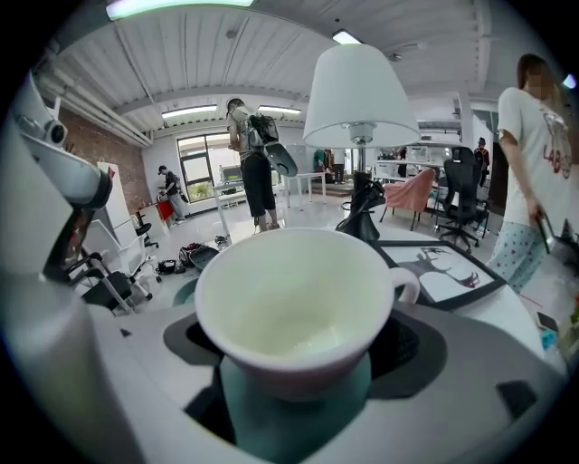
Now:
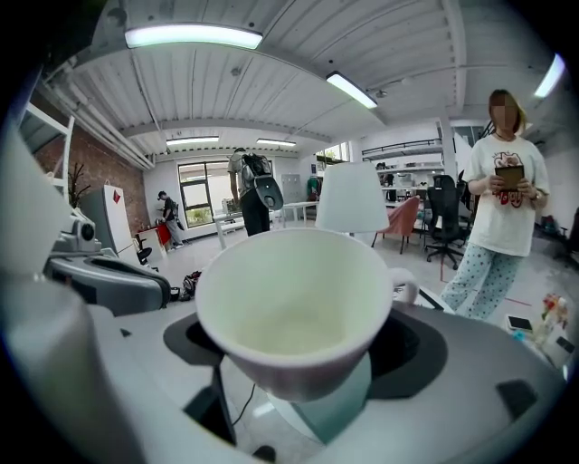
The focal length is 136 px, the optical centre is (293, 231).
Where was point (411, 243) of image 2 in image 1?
[421, 222]
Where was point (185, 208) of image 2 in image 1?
[187, 183]
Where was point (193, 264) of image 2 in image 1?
[193, 237]
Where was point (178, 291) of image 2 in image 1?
[174, 263]
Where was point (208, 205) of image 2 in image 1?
[210, 179]
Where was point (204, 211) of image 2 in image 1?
[205, 186]
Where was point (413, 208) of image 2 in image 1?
[428, 182]
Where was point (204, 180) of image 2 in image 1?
[205, 154]
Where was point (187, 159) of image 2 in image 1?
[186, 132]
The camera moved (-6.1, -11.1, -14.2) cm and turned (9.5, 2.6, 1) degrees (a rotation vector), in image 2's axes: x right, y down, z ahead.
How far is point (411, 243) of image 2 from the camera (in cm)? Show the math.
Same point in image 1: (421, 222)
Lens distortion: too large to triangulate
Depth by eye ≈ 205.3 cm
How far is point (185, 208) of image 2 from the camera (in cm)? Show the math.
Same point in image 1: (187, 183)
Lens distortion: too large to triangulate
Depth by eye ≈ 386.2 cm
